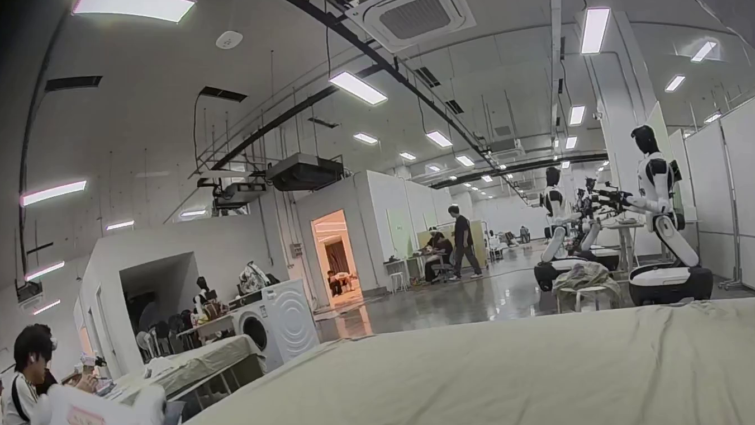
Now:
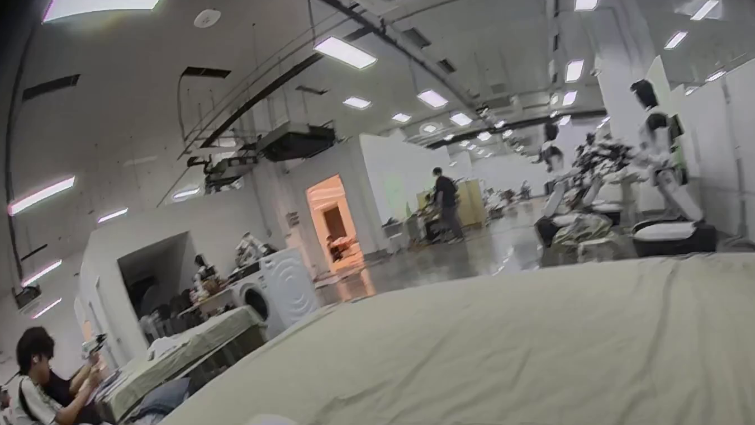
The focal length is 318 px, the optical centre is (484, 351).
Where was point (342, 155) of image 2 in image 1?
[348, 190]
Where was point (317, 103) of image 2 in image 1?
[327, 136]
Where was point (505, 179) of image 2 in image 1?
[505, 222]
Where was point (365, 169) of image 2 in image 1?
[370, 205]
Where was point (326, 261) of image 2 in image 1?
[326, 294]
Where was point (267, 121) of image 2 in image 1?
[278, 149]
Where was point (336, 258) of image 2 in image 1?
[336, 292]
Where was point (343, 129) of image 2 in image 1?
[351, 164]
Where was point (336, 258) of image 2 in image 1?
[335, 292]
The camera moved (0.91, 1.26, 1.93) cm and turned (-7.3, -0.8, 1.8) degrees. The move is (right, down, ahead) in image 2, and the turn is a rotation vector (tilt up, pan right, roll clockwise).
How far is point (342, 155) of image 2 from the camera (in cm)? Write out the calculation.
Match in image 1: (348, 190)
Lens distortion: too large to triangulate
Depth by eye ≈ 607.2 cm
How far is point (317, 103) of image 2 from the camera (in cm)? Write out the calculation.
Match in image 1: (327, 136)
Lens distortion: too large to triangulate
Depth by eye ≈ 631.3 cm
